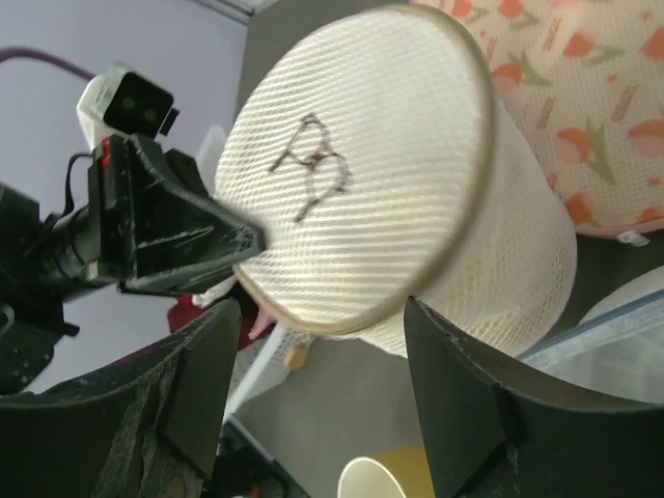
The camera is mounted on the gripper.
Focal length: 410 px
- Left of the end effector or right of it, where's the yellow mug?
- Right.
- Does the laundry bag at column 384, row 168 lie left or right of the jaws?
- Right.
- How far ahead of your fingertips is the laundry bag at column 384, row 168, counting only the way the gripper faces?
- 6.4 cm.
